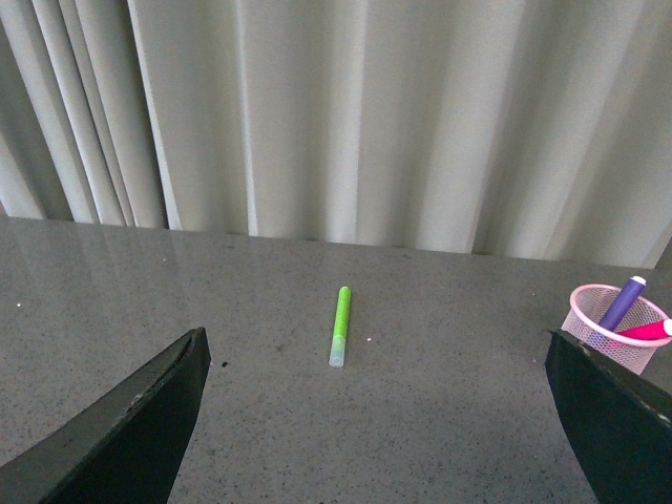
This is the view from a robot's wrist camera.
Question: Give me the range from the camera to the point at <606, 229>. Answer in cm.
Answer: 67.2 centimetres.

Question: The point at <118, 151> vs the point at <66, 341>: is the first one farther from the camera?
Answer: Yep

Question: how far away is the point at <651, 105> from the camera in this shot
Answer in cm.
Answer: Looks like 56.7 centimetres.

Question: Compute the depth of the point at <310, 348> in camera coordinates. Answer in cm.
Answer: That's 47.7 centimetres.

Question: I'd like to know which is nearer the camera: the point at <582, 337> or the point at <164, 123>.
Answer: It looks like the point at <582, 337> is nearer.

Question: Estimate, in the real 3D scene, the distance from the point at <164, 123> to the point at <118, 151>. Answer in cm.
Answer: approx 9.5 centimetres

